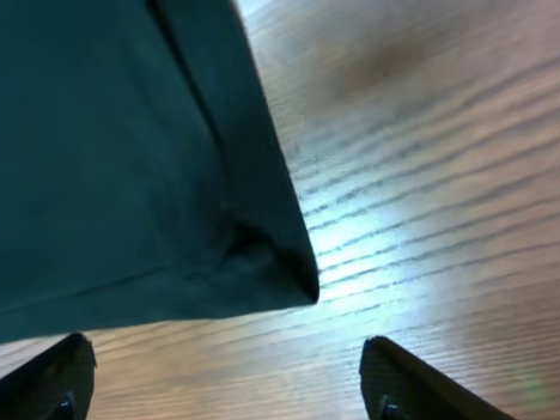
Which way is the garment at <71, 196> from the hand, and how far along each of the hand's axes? Left 7.5 cm / up 0.1 cm / forward 10.0 cm.
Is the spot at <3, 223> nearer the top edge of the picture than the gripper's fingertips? Yes.
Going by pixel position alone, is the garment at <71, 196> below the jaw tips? No.
